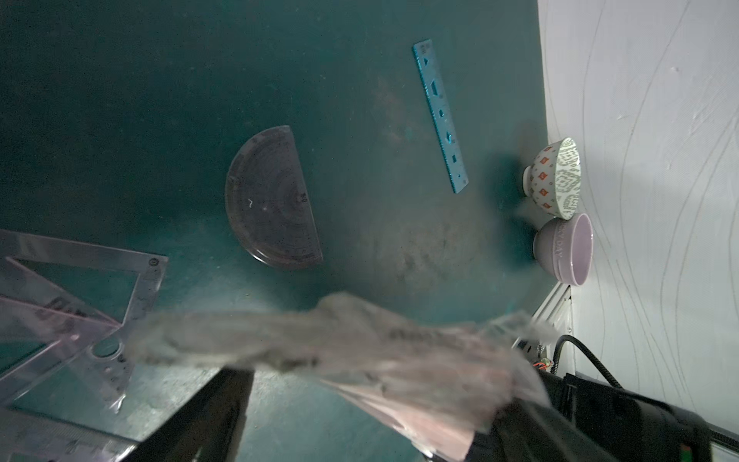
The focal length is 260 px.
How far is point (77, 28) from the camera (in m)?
0.123
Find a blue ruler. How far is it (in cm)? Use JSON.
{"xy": [440, 115], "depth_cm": 28.9}
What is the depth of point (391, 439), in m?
0.259
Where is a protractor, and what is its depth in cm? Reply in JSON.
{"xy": [271, 200], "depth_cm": 18.0}
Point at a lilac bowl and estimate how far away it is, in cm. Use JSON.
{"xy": [565, 250], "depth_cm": 39.9}
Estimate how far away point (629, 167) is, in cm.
46.3
